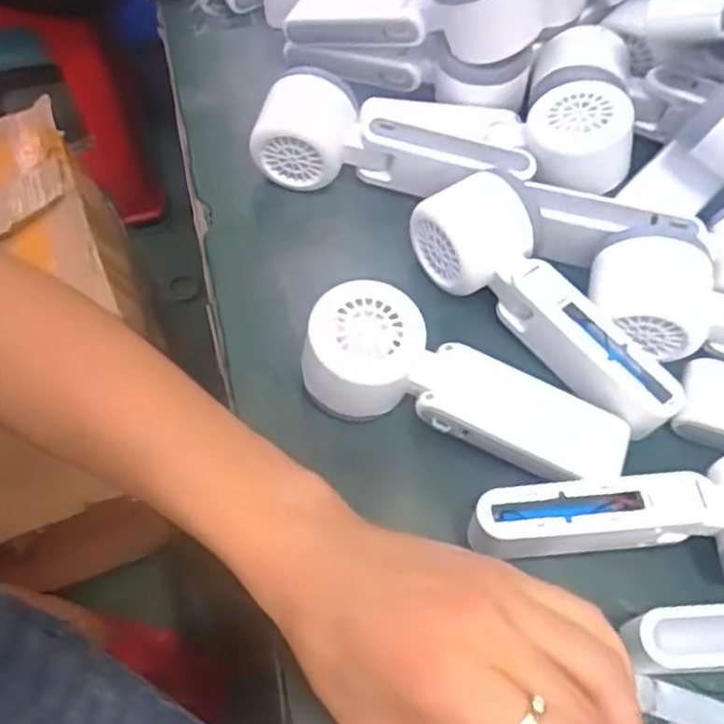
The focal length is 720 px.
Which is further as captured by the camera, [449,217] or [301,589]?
[449,217]

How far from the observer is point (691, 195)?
440 millimetres

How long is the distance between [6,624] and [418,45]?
1.471 feet

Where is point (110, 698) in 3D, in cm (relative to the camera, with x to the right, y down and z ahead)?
(-15.7, 20.9, 44.5)

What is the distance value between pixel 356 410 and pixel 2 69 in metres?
0.85

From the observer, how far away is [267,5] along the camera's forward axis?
20.27 inches

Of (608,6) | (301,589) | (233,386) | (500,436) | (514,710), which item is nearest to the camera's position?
(514,710)

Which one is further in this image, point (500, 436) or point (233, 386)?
point (233, 386)

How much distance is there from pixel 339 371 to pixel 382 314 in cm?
3.9

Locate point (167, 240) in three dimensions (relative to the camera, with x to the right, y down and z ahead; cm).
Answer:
(-34.9, -21.9, 127.2)

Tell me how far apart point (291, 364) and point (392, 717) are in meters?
0.20

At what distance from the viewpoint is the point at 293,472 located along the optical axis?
32.1 centimetres

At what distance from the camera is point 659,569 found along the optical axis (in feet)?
1.17

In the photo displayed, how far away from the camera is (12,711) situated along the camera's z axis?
394 millimetres

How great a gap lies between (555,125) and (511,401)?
17.3cm

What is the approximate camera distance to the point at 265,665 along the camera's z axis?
0.86m

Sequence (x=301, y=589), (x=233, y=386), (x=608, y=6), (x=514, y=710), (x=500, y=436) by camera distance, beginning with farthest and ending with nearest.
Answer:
(x=608, y=6), (x=233, y=386), (x=500, y=436), (x=301, y=589), (x=514, y=710)

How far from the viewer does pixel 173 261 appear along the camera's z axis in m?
1.26

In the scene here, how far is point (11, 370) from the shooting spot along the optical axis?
1.062 ft

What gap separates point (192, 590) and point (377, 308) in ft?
3.09

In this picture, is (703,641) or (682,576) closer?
(703,641)

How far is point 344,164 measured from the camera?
1.475 ft

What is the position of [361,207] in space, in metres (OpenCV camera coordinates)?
(-0.001, -0.099, 0.463)
